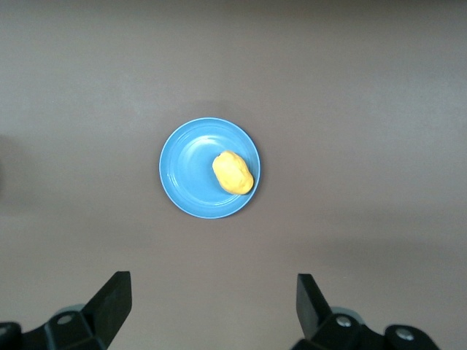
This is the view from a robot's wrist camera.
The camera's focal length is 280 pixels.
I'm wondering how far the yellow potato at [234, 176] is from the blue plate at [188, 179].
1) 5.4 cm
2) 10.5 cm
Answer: 2
